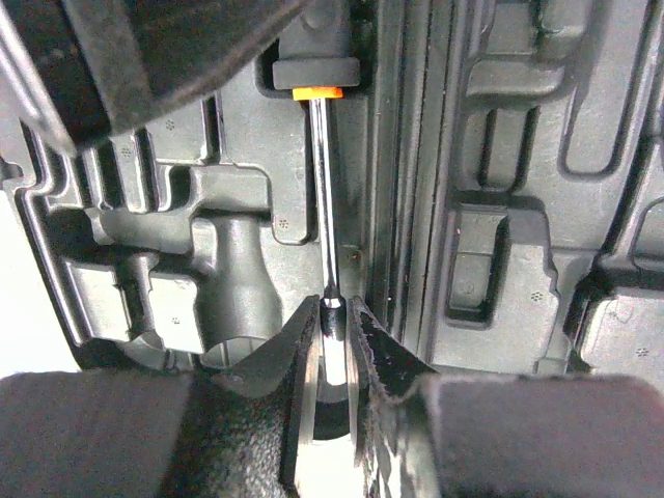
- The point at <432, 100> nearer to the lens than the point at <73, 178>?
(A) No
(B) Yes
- (B)
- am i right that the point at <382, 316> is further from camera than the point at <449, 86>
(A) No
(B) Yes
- (B)
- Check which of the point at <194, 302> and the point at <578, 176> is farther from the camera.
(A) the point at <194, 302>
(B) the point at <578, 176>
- (A)
